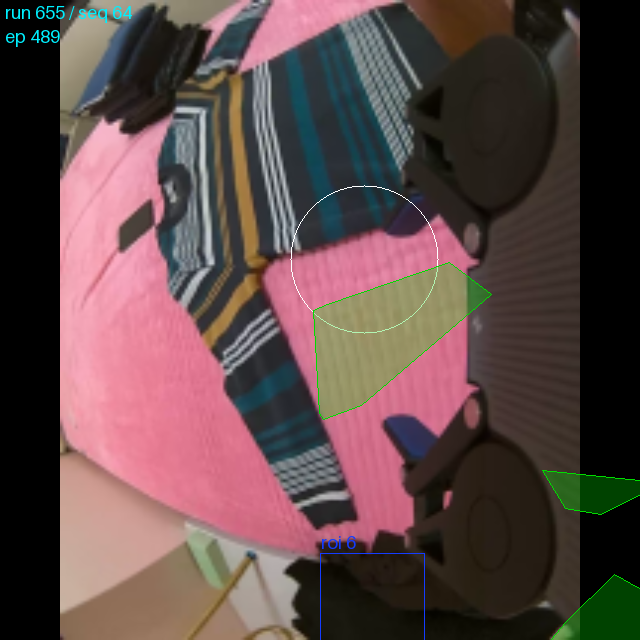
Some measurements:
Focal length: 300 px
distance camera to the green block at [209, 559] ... 54 centimeters.
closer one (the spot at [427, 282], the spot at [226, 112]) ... The spot at [427, 282].
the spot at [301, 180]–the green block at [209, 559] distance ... 88 centimeters.
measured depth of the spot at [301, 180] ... 42 centimeters.
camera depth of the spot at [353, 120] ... 38 centimeters.
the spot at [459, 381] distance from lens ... 36 centimeters.
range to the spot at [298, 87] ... 41 centimeters.
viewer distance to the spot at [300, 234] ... 42 centimeters.
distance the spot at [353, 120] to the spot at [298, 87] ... 14 centimeters.
